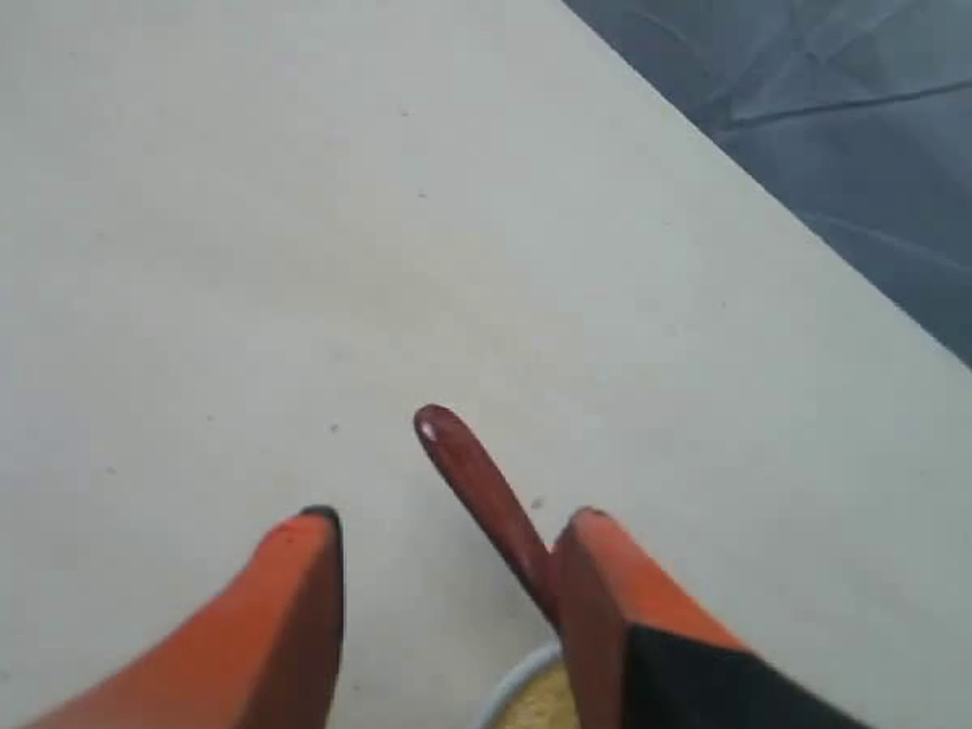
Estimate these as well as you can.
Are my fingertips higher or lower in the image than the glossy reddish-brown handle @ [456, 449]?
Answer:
lower
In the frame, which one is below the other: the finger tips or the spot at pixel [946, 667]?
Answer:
the spot at pixel [946, 667]
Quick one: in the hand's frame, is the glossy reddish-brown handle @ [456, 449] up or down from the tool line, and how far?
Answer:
3.1 cm down
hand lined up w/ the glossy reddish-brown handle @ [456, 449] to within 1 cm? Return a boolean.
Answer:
false
